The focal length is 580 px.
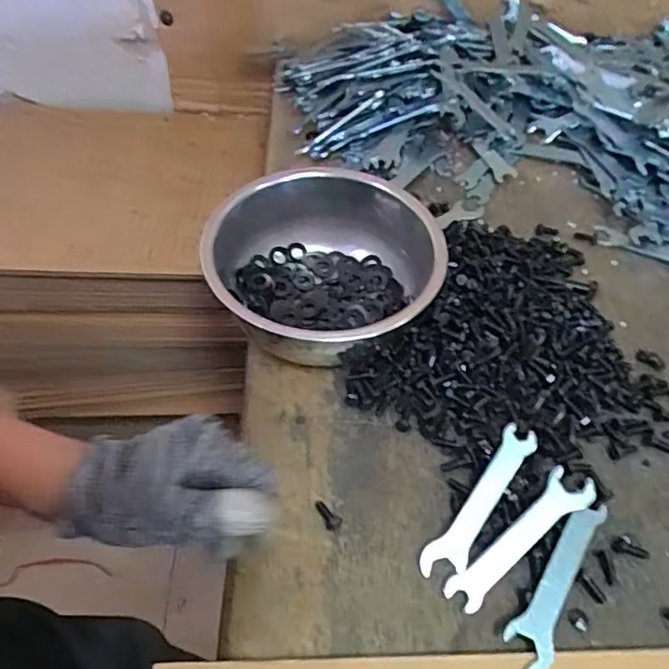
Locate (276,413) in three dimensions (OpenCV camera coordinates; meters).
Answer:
(-0.042, 0.056, 0.411)

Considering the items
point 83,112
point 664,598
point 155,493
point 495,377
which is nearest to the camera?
point 155,493

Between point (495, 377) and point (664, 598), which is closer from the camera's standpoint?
point (664, 598)

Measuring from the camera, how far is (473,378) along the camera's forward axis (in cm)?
42.1

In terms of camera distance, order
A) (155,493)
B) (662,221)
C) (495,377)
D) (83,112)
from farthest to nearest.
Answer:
(83,112)
(662,221)
(495,377)
(155,493)

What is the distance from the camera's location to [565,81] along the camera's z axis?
0.631m

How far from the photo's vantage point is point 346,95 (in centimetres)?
60.5

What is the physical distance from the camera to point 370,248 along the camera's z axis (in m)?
0.488

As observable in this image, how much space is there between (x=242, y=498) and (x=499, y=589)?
0.165m

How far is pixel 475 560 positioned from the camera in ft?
1.145

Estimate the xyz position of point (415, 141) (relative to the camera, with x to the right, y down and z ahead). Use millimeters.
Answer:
(86, -203, 606)

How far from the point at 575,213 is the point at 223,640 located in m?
0.477

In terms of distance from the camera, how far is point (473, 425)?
0.403 metres

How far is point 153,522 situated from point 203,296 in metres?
0.382

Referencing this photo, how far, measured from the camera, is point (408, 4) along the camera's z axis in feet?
2.417

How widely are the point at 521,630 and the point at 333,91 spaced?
1.717 ft

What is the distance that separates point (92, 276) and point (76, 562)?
0.944ft

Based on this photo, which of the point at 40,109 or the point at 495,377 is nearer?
the point at 495,377

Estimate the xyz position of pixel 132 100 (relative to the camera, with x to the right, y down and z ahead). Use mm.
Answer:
(-273, -317, 780)

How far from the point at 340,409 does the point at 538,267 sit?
222 millimetres

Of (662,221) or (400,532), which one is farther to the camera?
(662,221)

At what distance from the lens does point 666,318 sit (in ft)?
1.582

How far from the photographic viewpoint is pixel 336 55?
0.649m
